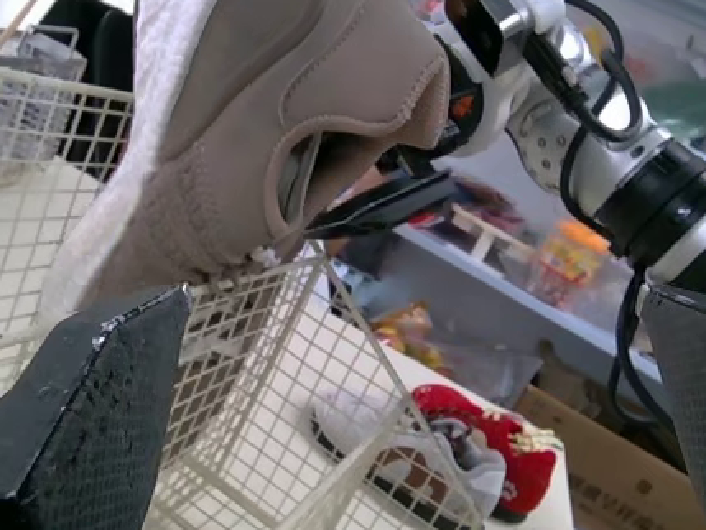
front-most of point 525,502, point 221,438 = Point 221,438.
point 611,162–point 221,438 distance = 0.294 m.
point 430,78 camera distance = 0.233 m.
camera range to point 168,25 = 0.226 m.
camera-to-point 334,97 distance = 0.226 m.
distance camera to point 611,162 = 0.348 m.
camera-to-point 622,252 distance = 0.362 m.
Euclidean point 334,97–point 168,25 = 0.063 m.
